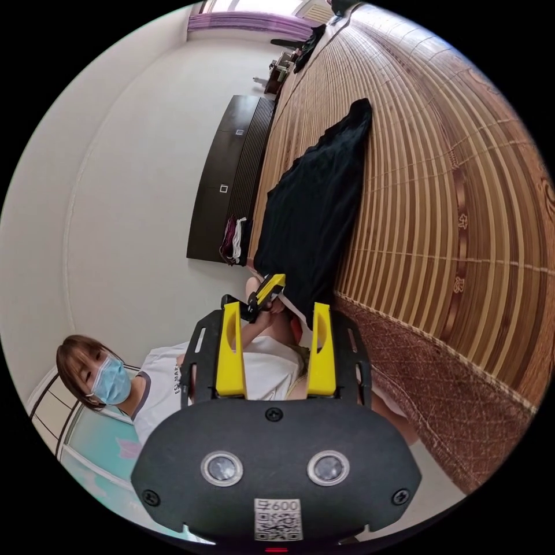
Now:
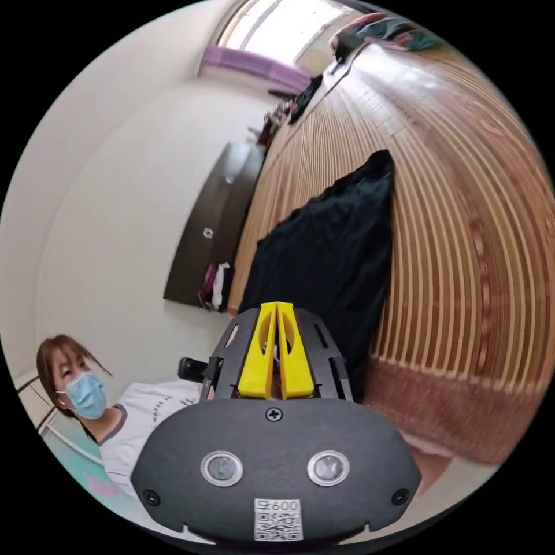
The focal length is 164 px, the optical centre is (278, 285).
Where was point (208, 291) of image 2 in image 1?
[228, 245]
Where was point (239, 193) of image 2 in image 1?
[251, 145]
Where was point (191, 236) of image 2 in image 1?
[206, 194]
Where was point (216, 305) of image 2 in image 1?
[237, 258]
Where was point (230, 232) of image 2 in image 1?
[246, 185]
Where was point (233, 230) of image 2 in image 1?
[248, 183]
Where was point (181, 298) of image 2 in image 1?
[203, 256]
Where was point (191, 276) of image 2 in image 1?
[212, 231]
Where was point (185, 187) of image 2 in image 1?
[196, 147]
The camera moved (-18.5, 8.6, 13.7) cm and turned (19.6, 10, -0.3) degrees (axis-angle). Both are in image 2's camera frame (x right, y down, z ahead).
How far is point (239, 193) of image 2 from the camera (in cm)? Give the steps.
Same point in image 1: (251, 145)
Lens distortion: too large to triangulate
Estimated depth ≈ 249.6 cm
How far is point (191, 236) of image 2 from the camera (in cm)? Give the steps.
Same point in image 1: (206, 194)
Lens distortion: too large to triangulate
Estimated depth ≈ 217.7 cm
